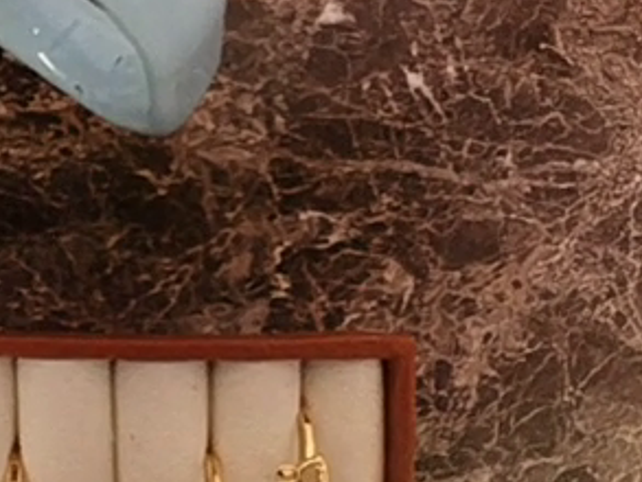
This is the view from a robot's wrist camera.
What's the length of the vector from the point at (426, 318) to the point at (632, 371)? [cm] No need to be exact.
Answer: approx. 5cm
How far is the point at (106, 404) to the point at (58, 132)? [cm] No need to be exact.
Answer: approx. 5cm
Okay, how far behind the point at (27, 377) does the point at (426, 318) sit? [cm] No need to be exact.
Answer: approx. 4cm
